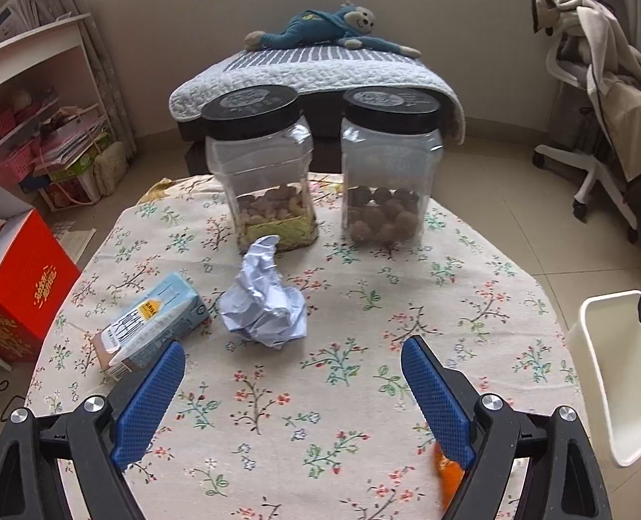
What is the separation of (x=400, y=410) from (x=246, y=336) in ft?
0.471

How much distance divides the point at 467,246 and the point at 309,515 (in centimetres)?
33.0

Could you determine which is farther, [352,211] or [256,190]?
[352,211]

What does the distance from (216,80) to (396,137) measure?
1.481 ft

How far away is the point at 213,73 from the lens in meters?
0.520

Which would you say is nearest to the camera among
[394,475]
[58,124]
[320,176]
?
[394,475]

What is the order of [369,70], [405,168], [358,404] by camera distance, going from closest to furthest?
[358,404]
[405,168]
[369,70]

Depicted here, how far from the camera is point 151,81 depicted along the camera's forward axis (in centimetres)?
90.9

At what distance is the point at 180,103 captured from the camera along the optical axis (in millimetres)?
507

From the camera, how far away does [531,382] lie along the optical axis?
21.4 centimetres

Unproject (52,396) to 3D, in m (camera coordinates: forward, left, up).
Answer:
(0.203, 0.289, -0.151)

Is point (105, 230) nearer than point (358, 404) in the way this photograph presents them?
No

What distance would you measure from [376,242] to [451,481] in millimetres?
249

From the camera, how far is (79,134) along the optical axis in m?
0.747

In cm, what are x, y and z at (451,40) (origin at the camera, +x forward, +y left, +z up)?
(82.1, -50.9, 81.1)

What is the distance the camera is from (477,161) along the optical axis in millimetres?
961

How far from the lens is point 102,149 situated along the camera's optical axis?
2.846 feet

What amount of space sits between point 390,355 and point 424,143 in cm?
18.7

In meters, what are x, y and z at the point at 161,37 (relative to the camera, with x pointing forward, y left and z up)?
(0.778, 0.572, 0.848)

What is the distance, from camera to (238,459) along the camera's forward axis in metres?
0.190

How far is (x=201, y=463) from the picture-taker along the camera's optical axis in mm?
185

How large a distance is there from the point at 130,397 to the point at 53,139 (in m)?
1.140

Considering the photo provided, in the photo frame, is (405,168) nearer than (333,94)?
Yes
